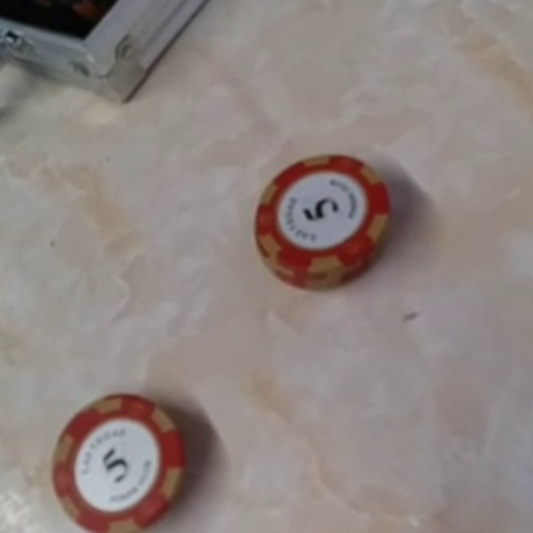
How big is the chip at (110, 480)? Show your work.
Real size ≈ 4.0 cm
Endpoints: (86, 529), (150, 402)
Size in pixels = √((150 − 86)² + (529 − 402)²) = 142 px
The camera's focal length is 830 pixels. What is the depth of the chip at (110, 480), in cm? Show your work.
Distance = focal length × real size ÷ size in pixels = 830 × 4.0 ÷ 142 = 23.4 cm
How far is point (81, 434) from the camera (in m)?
0.232
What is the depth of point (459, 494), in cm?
21.2
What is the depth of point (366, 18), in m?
0.290
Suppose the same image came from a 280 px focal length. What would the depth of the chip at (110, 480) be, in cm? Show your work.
Distance = focal length × real size ÷ size in pixels = 280 × 4.0 ÷ 142 = 7.9 cm
